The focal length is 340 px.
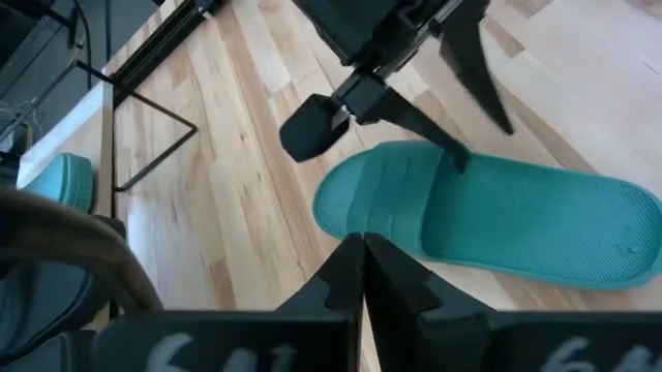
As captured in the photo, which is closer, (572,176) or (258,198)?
(572,176)

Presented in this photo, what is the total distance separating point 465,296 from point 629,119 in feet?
0.932

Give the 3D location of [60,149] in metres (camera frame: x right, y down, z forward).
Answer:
(-0.341, -0.050, 0.414)

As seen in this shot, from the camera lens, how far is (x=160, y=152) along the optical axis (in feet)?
1.887

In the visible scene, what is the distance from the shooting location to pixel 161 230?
19.92 inches

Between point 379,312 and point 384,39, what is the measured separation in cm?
16.4

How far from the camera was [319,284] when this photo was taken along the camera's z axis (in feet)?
0.223

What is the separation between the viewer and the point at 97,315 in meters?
0.251

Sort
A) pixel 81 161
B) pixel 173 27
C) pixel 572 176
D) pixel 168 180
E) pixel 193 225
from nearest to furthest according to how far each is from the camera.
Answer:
pixel 572 176
pixel 81 161
pixel 193 225
pixel 168 180
pixel 173 27

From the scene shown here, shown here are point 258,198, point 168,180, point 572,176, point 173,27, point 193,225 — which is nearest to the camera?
point 572,176

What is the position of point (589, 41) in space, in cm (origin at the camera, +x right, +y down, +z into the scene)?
(21.8, -12.6, 28.2)

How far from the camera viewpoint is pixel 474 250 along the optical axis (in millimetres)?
261

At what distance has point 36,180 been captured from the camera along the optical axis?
0.346m

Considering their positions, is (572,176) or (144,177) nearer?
(572,176)

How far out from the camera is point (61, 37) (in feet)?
11.842

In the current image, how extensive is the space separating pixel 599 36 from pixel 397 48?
207 mm

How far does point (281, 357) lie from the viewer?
35 mm

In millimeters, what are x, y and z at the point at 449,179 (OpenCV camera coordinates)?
(99, -9, 287)

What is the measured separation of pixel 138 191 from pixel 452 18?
57.0 cm

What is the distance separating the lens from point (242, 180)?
448 mm

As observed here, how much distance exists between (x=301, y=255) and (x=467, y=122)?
216mm

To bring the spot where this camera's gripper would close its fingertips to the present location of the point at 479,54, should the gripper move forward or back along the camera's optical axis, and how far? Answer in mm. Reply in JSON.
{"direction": "forward", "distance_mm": 81}

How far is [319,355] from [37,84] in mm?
4853

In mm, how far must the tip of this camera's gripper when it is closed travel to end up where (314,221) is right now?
263

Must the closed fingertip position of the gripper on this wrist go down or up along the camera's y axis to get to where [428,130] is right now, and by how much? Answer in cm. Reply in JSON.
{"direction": "up", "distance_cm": 5.6}

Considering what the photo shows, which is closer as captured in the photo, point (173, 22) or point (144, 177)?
point (144, 177)

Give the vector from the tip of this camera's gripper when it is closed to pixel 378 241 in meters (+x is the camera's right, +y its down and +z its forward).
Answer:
(0.002, -0.005, -0.016)
